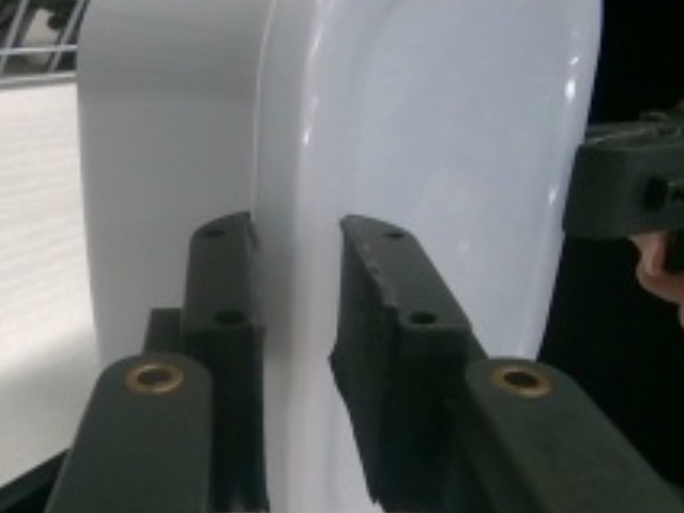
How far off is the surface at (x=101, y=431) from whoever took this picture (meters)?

About 0.062 m

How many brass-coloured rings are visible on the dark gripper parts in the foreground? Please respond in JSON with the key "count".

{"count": 2}

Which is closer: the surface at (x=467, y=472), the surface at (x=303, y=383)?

The surface at (x=467, y=472)

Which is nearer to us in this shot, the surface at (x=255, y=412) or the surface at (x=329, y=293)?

The surface at (x=255, y=412)

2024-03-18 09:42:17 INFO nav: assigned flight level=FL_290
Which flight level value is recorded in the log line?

The value is FL_290.

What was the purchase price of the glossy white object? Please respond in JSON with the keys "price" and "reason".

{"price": null, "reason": "The price cannot be determined from the photo."}

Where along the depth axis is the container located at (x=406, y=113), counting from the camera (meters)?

About 0.158 m

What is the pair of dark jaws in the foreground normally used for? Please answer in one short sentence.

They are normally used for gripping and holding objects.

